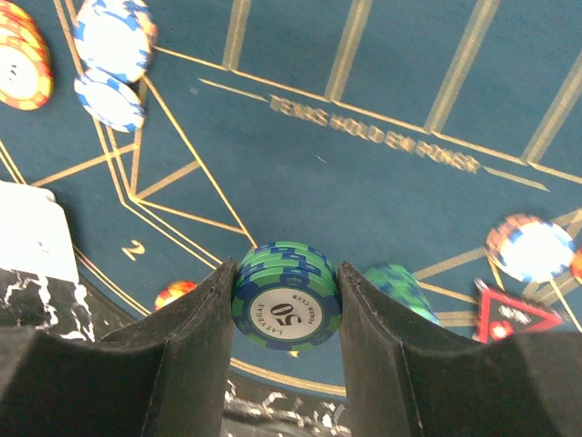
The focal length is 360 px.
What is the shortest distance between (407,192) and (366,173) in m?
0.029

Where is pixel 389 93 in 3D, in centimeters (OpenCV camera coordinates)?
(5.8, -7.3, 20.9)

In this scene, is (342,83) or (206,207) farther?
(206,207)

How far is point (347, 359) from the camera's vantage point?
0.393 ft

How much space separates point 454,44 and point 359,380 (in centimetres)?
18.4

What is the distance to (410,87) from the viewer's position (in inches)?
8.12

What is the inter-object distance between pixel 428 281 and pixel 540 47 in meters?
0.156

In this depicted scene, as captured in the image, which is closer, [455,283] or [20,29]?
[20,29]

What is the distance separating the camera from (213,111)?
22.3cm

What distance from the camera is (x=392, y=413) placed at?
0.225 ft

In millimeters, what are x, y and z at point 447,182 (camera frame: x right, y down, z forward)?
(99, -23, 227)

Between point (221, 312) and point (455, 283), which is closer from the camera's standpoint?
point (221, 312)

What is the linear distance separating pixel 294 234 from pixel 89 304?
19.5cm

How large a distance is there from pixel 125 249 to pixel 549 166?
29.5 centimetres

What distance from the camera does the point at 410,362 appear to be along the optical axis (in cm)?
5.8

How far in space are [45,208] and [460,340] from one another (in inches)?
10.27

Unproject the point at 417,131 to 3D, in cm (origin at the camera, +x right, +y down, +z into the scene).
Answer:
(7.7, -5.3, 21.6)

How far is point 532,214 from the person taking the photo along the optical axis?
9.06 inches

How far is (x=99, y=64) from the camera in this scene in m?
0.201

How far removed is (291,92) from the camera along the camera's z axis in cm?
21.4

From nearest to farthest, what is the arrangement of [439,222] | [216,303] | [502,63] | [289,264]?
[216,303], [289,264], [502,63], [439,222]

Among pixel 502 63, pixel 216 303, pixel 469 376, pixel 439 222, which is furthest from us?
pixel 439 222

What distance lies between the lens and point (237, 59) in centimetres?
20.9
